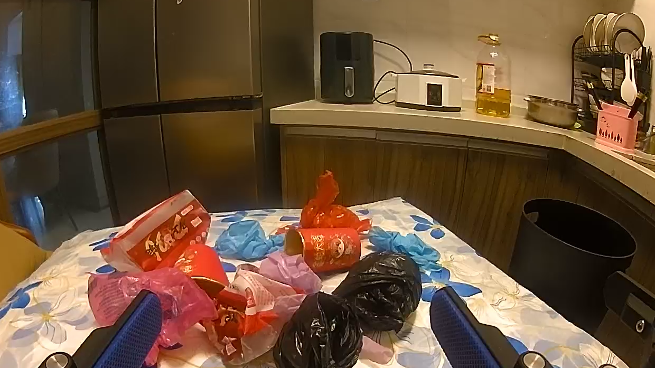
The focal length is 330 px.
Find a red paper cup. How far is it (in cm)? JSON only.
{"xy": [326, 249], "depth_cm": 37.8}
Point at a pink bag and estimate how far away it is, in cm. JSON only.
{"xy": [185, 307], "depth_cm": 25.2}
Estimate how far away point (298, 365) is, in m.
0.221
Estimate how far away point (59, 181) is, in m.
1.056
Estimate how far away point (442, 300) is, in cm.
10.0
